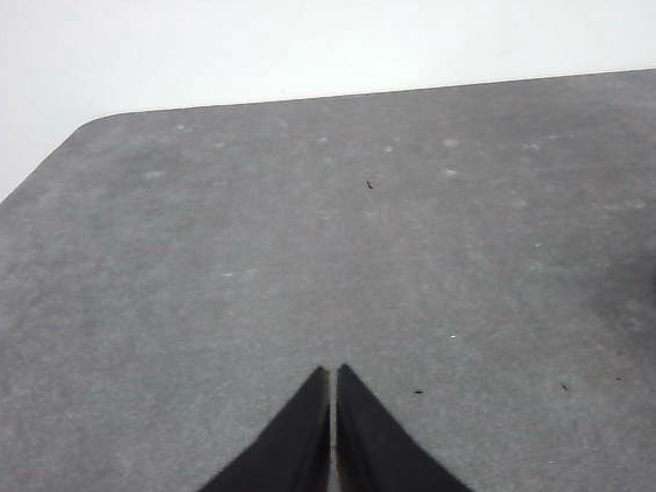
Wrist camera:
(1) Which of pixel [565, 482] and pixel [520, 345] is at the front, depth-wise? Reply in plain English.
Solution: Pixel [565, 482] is closer.
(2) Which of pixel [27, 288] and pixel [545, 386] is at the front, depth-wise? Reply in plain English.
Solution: Pixel [545, 386] is closer.
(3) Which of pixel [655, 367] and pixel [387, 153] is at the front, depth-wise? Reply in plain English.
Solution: Pixel [655, 367] is closer.
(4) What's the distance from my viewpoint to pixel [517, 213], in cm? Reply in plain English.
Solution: Roughly 41.4 cm.
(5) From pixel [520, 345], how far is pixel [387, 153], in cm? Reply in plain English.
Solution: I'd say 28.5 cm.
